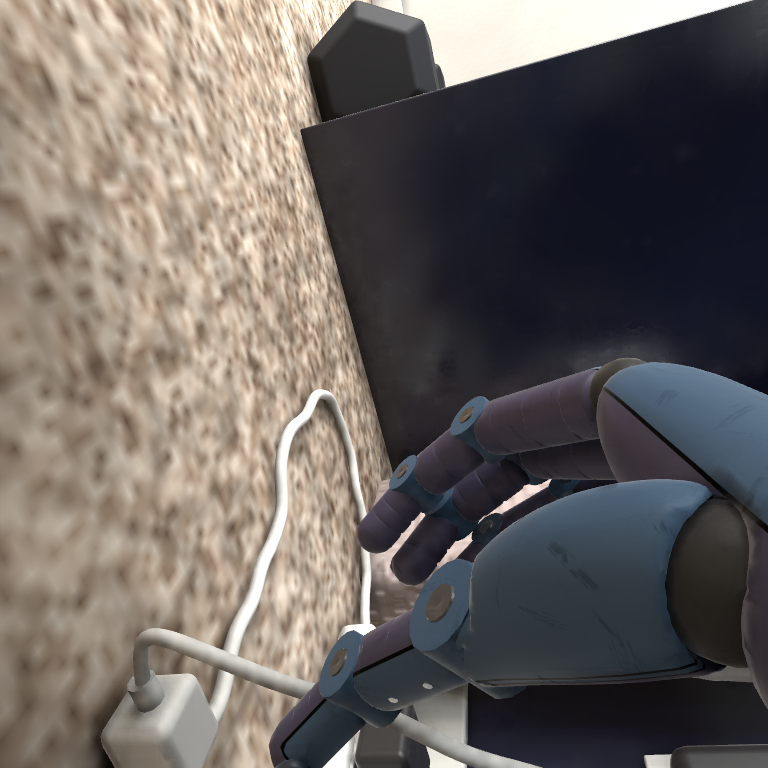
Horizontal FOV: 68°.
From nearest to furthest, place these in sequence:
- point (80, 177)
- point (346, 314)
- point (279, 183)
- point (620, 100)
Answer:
1. point (80, 177)
2. point (279, 183)
3. point (620, 100)
4. point (346, 314)

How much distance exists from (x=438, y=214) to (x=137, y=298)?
368 millimetres

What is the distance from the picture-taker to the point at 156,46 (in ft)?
1.046

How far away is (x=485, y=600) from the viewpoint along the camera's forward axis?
0.102 meters

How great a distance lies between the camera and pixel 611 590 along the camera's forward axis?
8.1 centimetres

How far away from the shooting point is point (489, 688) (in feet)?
0.379

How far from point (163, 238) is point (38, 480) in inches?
5.74

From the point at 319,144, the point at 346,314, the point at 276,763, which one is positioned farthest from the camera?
the point at 346,314

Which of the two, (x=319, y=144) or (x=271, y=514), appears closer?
(x=271, y=514)

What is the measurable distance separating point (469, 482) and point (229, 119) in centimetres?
32.7

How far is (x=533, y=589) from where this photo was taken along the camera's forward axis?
0.092 m

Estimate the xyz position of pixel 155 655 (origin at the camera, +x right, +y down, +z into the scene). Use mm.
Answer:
(-94, 111, 235)

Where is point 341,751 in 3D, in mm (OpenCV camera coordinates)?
(-25, 218, 339)

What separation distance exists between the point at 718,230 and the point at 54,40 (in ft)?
1.763

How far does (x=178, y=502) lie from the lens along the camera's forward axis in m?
0.268

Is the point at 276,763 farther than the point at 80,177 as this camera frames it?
No

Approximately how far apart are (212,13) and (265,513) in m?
0.345

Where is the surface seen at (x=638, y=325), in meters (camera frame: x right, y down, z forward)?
(0.257, -0.059, 0.578)

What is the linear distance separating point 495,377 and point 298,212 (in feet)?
0.882

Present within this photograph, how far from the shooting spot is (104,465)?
0.225m

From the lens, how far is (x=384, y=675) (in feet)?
0.418

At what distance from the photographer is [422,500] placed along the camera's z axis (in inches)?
7.51

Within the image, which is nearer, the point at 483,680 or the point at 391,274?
the point at 483,680
